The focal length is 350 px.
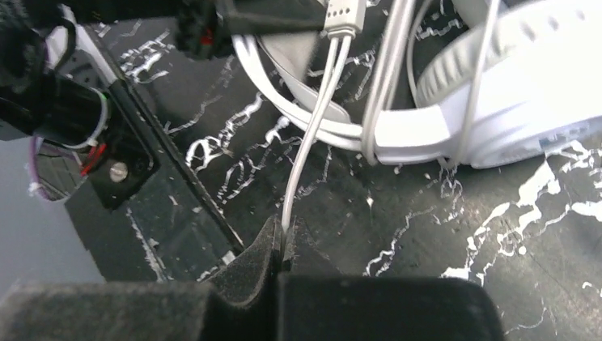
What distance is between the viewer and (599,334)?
0.612ft

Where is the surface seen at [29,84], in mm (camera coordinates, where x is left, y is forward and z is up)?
(210, 273, 66)

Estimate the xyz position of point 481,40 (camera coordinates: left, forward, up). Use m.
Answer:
(-0.078, 0.153, 0.056)

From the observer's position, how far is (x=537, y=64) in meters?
0.146

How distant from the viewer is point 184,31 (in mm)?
218

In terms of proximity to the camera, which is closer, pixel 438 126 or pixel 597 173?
pixel 438 126

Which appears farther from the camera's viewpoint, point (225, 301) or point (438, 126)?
point (438, 126)

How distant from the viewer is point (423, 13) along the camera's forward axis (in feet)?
0.885

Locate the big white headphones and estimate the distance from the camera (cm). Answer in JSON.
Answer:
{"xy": [527, 90], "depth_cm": 15.0}

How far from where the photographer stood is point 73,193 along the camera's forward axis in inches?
14.24

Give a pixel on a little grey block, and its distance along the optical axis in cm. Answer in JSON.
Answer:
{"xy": [345, 9], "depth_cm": 18.6}

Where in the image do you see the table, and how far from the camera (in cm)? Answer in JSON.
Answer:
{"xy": [487, 252], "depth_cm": 21.5}

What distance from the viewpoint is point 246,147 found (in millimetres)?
298

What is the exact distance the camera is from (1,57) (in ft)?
0.841

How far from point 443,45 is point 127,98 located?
30.4cm

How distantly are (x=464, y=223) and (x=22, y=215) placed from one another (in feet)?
1.456

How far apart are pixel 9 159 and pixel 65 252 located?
6.39 inches

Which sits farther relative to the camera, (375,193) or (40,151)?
(40,151)

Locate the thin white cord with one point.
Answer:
(303, 151)

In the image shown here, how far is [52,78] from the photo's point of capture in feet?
0.987

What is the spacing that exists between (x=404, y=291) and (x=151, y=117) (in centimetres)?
35.6
